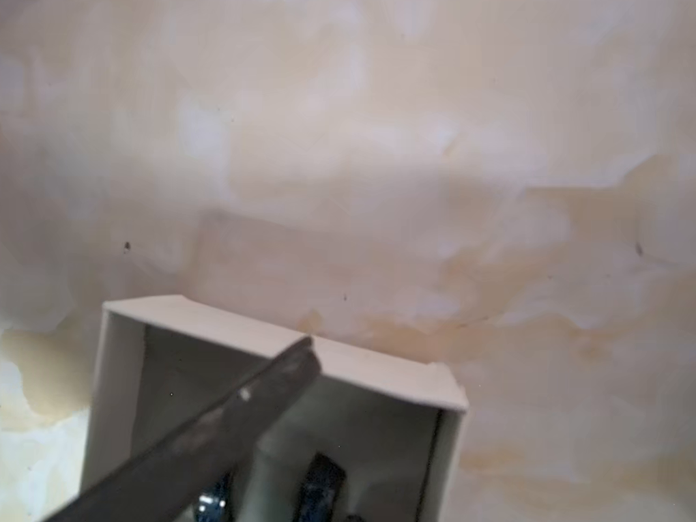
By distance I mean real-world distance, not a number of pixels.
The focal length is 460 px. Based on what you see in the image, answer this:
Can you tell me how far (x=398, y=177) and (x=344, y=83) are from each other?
2.5 cm

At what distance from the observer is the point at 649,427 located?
0.353 feet

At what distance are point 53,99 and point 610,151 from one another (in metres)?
0.14

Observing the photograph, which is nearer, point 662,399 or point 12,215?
point 662,399

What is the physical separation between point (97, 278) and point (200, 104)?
55mm

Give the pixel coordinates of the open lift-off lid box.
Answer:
(374, 370)

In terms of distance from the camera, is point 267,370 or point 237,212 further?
point 237,212

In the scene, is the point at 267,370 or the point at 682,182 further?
the point at 682,182

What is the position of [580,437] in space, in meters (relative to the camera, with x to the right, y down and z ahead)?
(0.051, 0.037, 0.109)

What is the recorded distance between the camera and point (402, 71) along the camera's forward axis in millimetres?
113

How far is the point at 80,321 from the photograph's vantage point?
4.92 inches

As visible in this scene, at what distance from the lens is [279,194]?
0.384 feet

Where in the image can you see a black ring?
(317, 493)

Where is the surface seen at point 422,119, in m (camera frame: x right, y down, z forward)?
(0.016, -0.031, 0.113)

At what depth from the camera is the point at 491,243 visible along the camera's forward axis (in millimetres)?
111

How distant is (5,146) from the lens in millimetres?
127

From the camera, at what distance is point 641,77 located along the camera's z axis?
0.11m

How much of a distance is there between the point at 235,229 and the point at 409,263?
45 mm

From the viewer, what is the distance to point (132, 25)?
12.1cm
